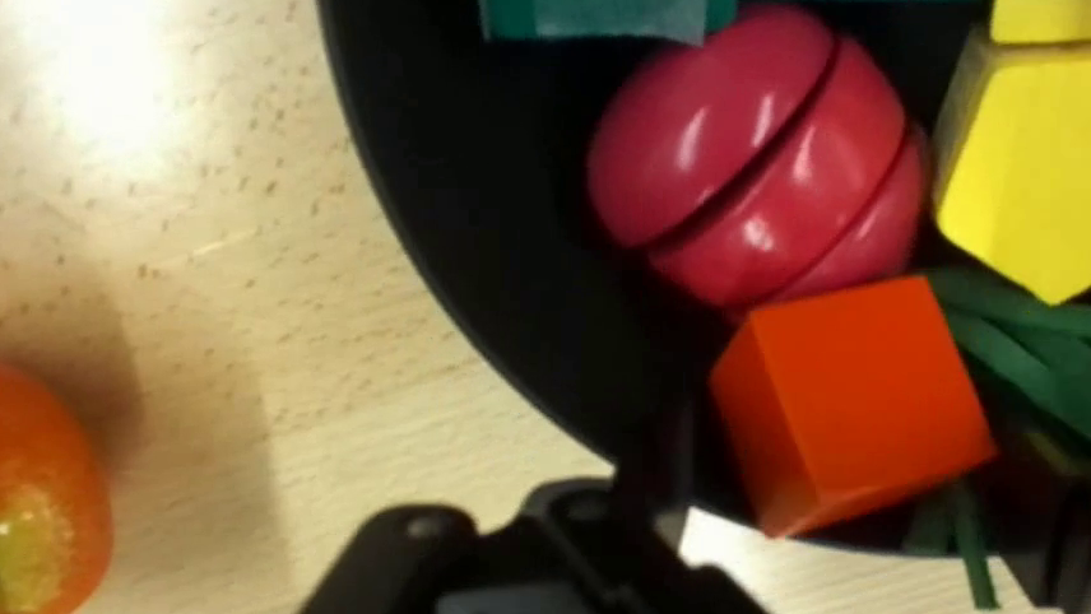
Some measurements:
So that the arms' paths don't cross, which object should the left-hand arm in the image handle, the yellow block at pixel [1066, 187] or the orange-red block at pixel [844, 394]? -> the orange-red block
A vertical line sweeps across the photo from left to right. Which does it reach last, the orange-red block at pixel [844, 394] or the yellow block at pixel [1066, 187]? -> the yellow block
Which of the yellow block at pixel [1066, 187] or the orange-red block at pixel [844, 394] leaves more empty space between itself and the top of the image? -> the orange-red block
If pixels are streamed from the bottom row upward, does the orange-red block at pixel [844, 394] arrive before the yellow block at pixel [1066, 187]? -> yes
